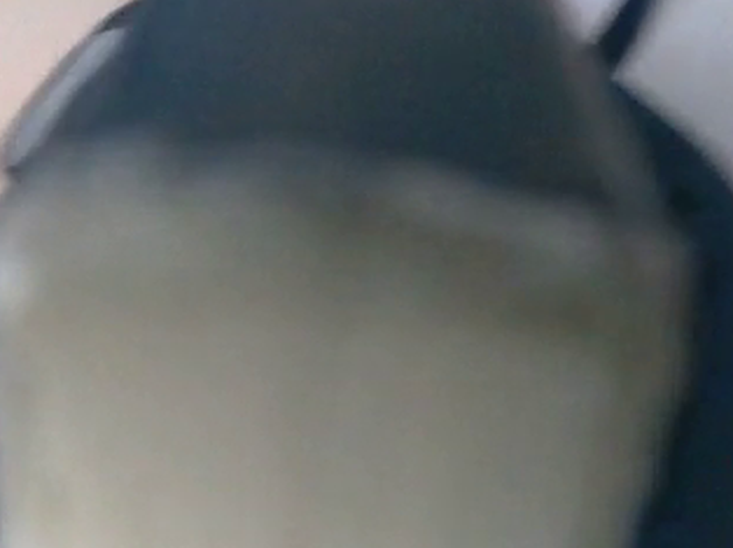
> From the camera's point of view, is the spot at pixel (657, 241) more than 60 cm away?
No.
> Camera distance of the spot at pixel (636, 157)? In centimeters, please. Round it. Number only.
35
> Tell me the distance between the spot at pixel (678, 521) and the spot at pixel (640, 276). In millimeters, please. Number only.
79
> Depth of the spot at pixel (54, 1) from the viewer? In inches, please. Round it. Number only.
26
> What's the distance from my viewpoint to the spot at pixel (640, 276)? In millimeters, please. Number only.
308
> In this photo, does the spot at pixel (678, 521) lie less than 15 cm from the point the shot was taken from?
No.
